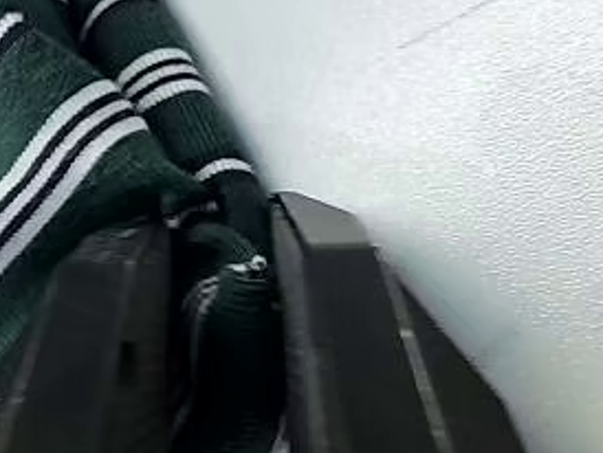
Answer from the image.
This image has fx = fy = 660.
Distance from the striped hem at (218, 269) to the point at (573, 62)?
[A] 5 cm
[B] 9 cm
[A]
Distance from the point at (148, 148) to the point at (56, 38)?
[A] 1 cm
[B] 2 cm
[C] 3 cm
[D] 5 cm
[C]
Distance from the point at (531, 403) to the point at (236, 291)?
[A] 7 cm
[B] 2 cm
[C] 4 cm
[C]
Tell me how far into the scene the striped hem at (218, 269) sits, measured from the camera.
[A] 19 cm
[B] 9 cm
[B]
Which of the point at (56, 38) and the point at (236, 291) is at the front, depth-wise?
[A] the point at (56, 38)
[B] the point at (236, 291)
[B]
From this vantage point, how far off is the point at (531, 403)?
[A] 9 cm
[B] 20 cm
[A]
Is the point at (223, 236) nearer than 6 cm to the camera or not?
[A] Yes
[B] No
[B]
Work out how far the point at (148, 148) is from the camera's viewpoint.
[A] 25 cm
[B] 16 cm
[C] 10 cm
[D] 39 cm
[C]
